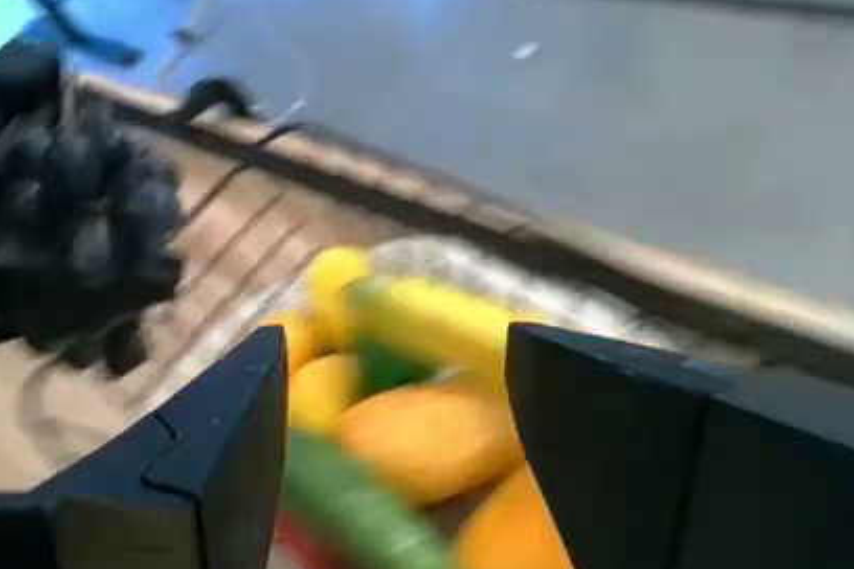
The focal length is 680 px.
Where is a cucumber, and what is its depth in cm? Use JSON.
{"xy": [340, 505], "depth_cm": 30.8}
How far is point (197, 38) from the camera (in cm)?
248.7
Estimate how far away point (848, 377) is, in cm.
33.4
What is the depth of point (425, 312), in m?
0.36
